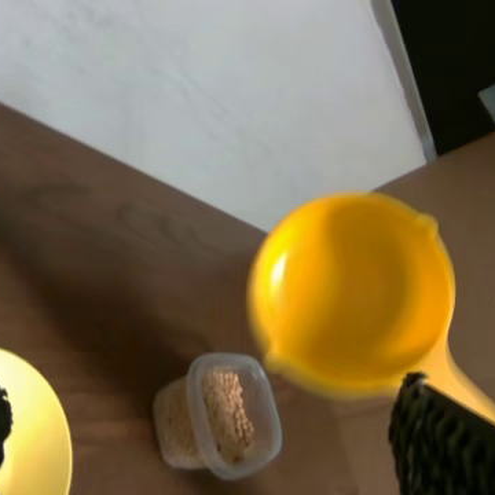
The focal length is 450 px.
left/right shift for the scoop seen at (354, 281) (centimetres): right 5.4
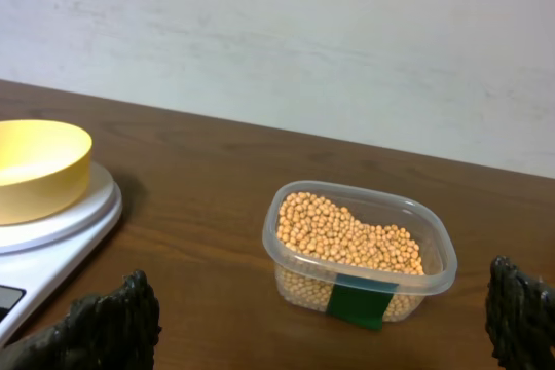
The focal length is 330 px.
left/right shift for the bowl seen at (39, 149) (centimetres): left 26.8
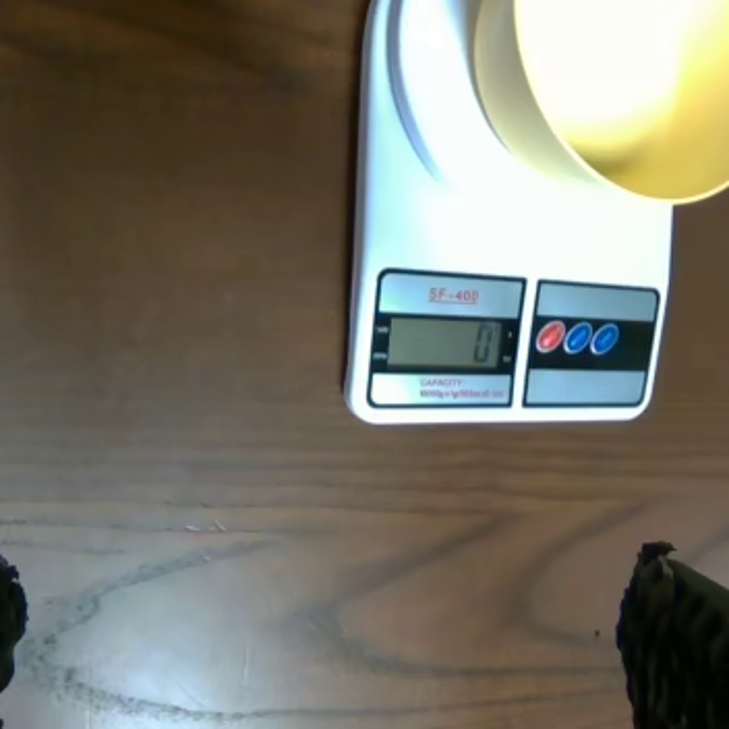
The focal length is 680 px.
left/right shift for the cup (centimetres): right 12.4
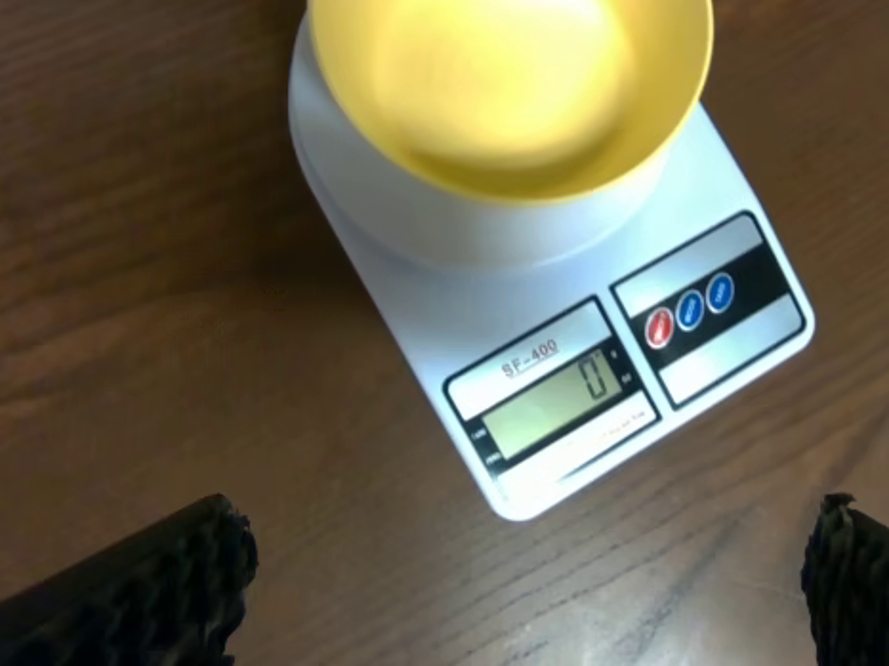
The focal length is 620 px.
left/right shift for the scale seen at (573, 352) (centimetres): right 1.4
